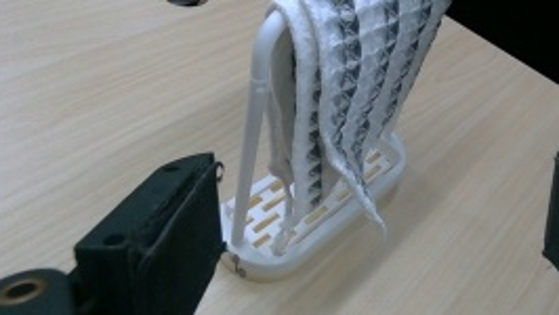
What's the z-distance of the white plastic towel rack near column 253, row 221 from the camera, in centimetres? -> About 31.3 centimeters
